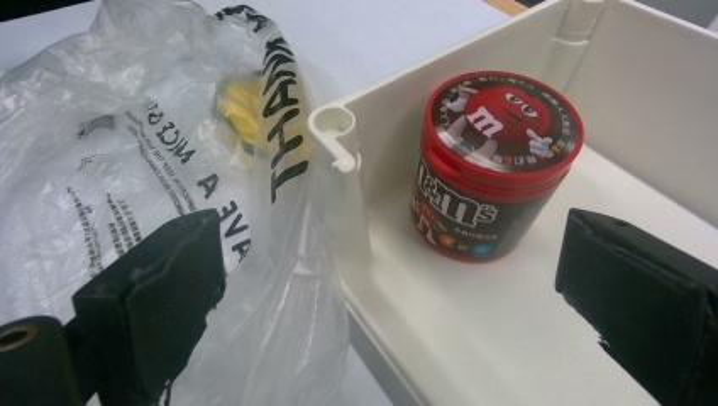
the white bin seen at [644, 102] ↔ the red candy tub seen at [495, 166] distance ... 14 centimeters
length (the red candy tub) ... 9 centimeters
the red candy tub physical width ... 6 centimeters
farther from lens, the white bin or the red candy tub ... the white bin
